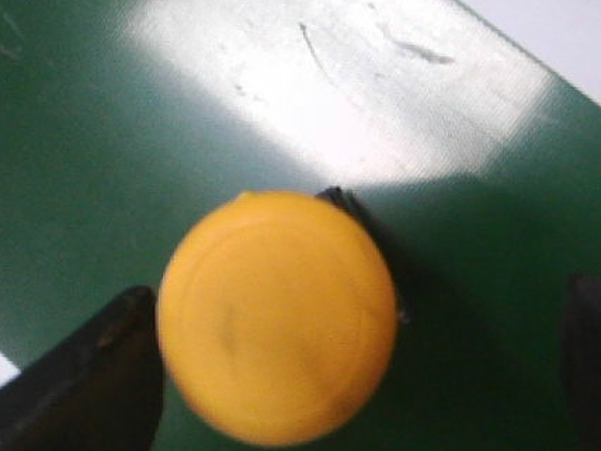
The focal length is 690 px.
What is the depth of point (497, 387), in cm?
17.4
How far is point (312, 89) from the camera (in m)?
0.185
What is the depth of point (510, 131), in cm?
17.9
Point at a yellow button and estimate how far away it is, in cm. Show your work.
Location: (278, 316)
Edges: (215, 212), (341, 425)
Apparent size = sqrt((341 - 215)^2 + (425 - 212)^2) = 247 px
Real size: about 3.5 cm
Distance from the camera = focal length * real size / apparent size = 690 * 3.5 / 247 = 9.8 cm
